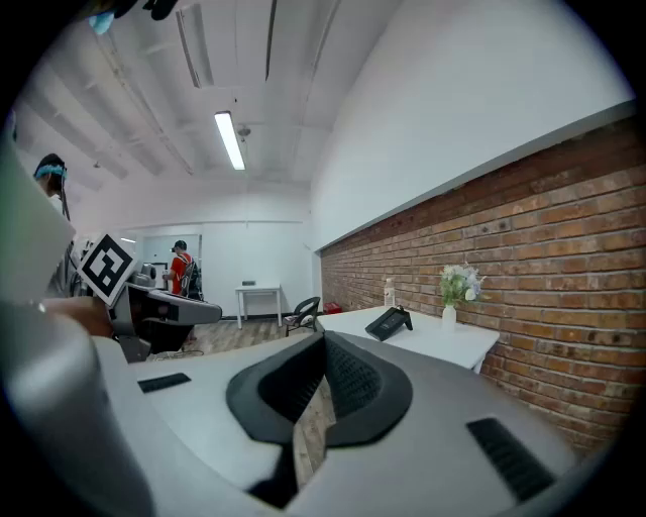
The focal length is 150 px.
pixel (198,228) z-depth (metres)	2.9
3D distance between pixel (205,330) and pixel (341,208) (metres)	3.2
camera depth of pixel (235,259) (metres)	3.1
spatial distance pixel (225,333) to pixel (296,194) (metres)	3.3
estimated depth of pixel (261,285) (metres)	3.1
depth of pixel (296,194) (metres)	3.5
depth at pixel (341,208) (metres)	1.7
